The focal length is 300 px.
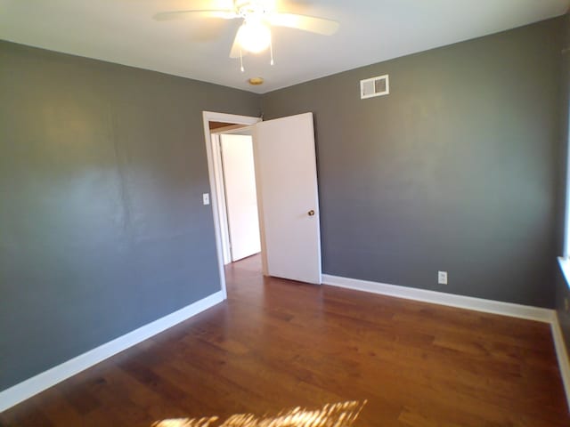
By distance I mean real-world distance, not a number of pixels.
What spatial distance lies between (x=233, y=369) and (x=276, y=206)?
202 cm

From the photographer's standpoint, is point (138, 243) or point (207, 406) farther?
point (138, 243)

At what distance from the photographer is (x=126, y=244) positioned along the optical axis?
2.54m

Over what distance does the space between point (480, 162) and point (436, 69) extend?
90cm

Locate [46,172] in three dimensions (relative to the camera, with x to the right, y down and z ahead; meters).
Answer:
(-1.67, -0.29, 2.11)

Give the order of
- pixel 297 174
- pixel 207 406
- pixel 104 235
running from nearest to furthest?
pixel 207 406 < pixel 104 235 < pixel 297 174

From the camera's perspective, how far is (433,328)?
8.26 ft

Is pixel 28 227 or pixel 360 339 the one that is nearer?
pixel 28 227

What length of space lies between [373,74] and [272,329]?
103 inches

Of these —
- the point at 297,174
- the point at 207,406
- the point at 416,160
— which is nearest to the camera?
the point at 207,406

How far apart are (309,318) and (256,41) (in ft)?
7.60

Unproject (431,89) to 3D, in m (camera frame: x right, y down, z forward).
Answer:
(1.32, -1.12, 2.70)

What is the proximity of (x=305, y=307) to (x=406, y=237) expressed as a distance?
1.24 meters

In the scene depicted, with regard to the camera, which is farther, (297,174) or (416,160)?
(297,174)

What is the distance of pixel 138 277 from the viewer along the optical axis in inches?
104

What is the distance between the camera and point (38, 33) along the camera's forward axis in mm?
1900

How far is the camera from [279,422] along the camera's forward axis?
171 cm

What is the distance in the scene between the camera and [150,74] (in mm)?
2688

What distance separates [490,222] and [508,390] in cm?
133

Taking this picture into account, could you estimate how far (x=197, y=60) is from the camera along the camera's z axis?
8.27 ft

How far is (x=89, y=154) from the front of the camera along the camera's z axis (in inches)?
91.6

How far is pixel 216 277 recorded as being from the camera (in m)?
3.32

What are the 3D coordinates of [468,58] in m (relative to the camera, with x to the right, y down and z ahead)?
(1.53, -1.30, 2.51)
